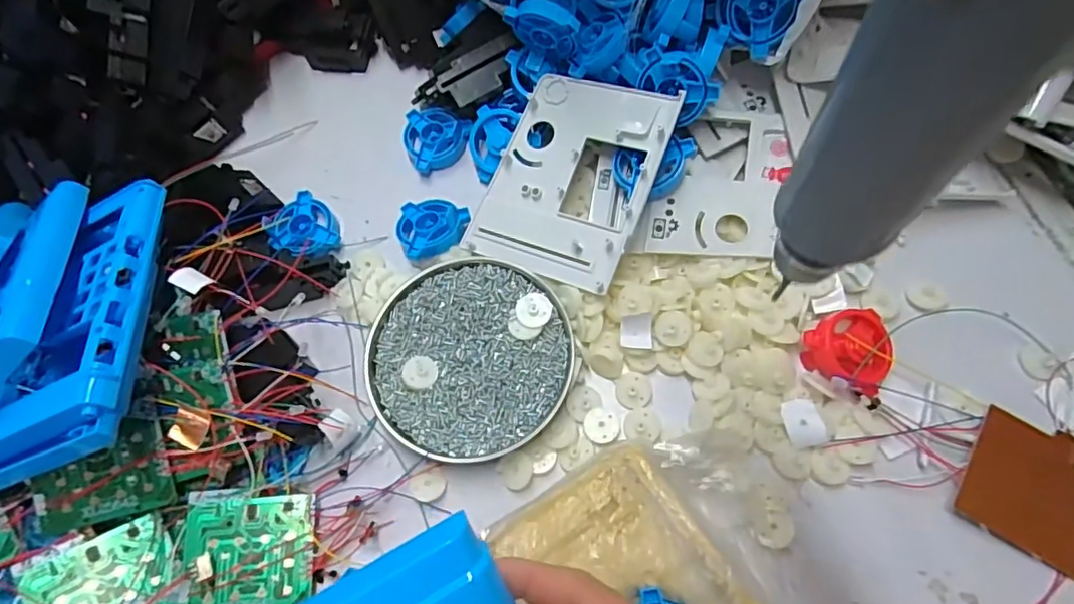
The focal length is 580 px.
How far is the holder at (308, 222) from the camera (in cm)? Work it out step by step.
Edges: (265, 223), (339, 223)
Physical size ≈ 5.7 cm
Size in pixels = 339 − 265 = 74 px
Distance from the camera = focal length × physical size ÷ size in pixels = 580 × 5.7 ÷ 74 = 44.7 cm
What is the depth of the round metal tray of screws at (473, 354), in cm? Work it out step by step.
Edges: (364, 362), (582, 362)
Physical size ≈ 14.4 cm
Size in pixels = 582 − 364 = 218 px
Distance from the camera = focal length × physical size ÷ size in pixels = 580 × 14.4 ÷ 218 = 38.3 cm
